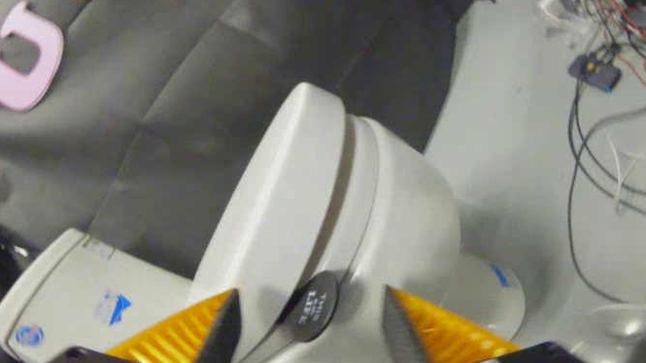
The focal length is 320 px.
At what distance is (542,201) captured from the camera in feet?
1.567

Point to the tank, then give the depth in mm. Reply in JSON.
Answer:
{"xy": [76, 296], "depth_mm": 352}

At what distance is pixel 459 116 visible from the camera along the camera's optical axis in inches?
31.61

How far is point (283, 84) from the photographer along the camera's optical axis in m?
0.727

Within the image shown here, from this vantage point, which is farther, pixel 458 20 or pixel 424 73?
pixel 458 20

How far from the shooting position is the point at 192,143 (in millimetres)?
706

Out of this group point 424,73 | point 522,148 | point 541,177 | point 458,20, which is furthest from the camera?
point 458,20

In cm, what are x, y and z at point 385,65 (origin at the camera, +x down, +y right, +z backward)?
(-35.5, 16.8, -78.8)

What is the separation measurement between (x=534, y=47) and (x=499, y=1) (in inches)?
14.64

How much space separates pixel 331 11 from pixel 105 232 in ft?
2.935

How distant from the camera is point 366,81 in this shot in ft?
2.561

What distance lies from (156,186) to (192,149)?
5.55 inches

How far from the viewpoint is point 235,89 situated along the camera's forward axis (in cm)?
70.3

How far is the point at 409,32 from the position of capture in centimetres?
79.8

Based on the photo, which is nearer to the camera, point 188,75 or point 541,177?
point 541,177

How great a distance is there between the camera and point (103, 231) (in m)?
0.682

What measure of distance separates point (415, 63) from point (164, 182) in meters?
0.760

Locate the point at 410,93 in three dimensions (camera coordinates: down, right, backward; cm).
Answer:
(-27.5, 24.1, -82.0)
